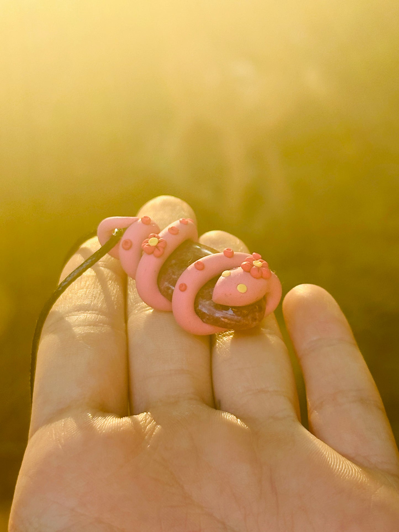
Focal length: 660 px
The brown crystal stone seen at column 206, row 291 — how wide is it in reality (inches)?
=> 0.5 inches
The pink polymer clay snake — how wide is it in reality (inches)?
=> 0.7 inches
Quick question, how long is the pink polymer clay snake (inches)?
=> 1.6 inches
What's the range from the camera to the pink polymer clay snake (inches)?
=> 5.4 inches
